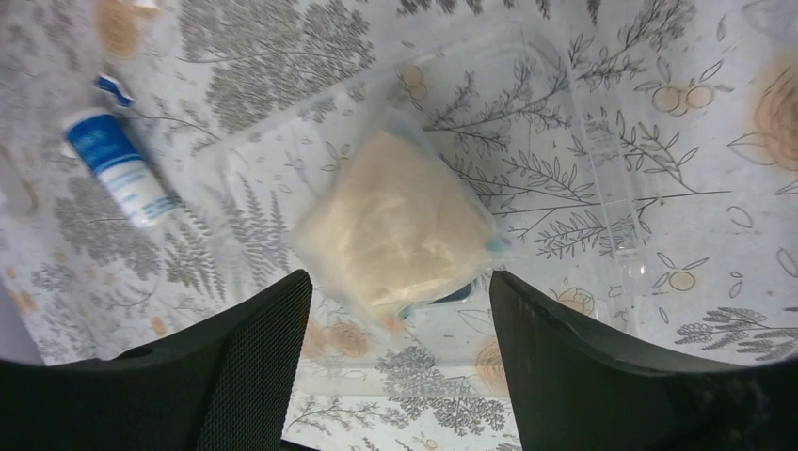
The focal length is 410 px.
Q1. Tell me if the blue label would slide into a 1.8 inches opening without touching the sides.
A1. Yes

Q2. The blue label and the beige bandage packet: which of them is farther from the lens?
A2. The blue label is the farther one.

